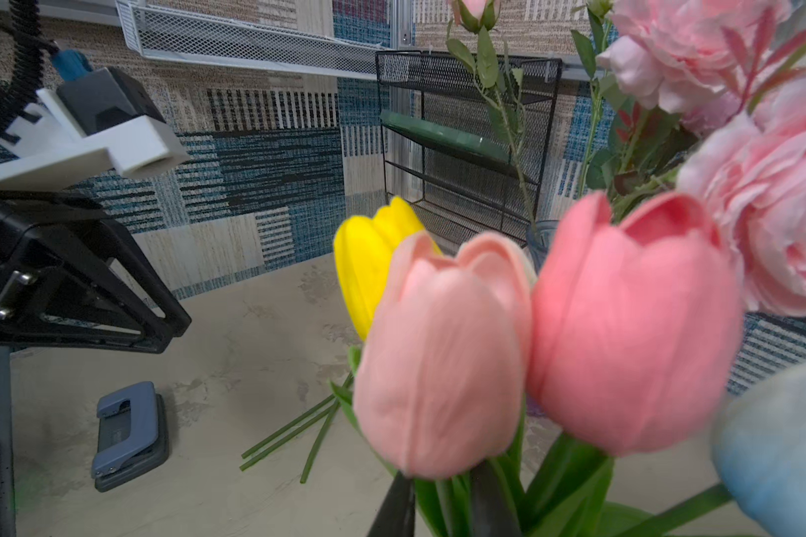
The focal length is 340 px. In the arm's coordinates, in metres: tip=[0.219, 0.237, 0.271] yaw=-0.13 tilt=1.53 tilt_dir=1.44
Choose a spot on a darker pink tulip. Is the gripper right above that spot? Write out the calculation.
Darker pink tulip: pixel (629, 331)
Spot straight below the gripper: (442, 517)
Gap right in the image ≈ 0.025 m
Gap up in the image ≈ -0.014 m (measured parallel to the ground, though from here the point appears above the landing spot)
Image right, in the arm's axes = (cos(yaw), sin(yaw)) = (cos(-0.13), sin(-0.13)) = (0.992, -0.130)
Image up, in the arm's axes = (-sin(yaw), cos(yaw)) = (0.130, 0.992)
Move = gap right × image right + gap up × image up = 0.025 × (0.992, -0.130) + (-0.014) × (0.130, 0.992) = (0.023, -0.017) m
Goal = tip + move = (0.219, 0.237) + (0.023, -0.017) = (0.242, 0.220) m
Length of the move = √(0.023² + (-0.017)²) = 0.029 m
Lined up (within 0.02 m)? 0.029 ≥ 0.02, so no
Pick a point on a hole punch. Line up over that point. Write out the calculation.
Hole punch: pixel (127, 437)
Spot straight below the gripper: (442, 517)
Gap right in the image ≈ -0.326 m
Gap up in the image ≈ 0.184 m
Image right, in the arm's axes = (cos(yaw), sin(yaw)) = (cos(-0.13), sin(-0.13)) = (0.992, -0.130)
Image up, in the arm's axes = (-sin(yaw), cos(yaw)) = (0.130, 0.992)
Move = gap right × image right + gap up × image up = -0.326 × (0.992, -0.130) + 0.184 × (0.130, 0.992) = (-0.299, 0.225) m
Goal = tip + move = (0.219, 0.237) + (-0.299, 0.225) = (-0.080, 0.462) m
Length of the move = √((-0.299)² + 0.225²) = 0.374 m
Lined up to begin with (within 0.02 m)? 0.374 ≥ 0.02, so no
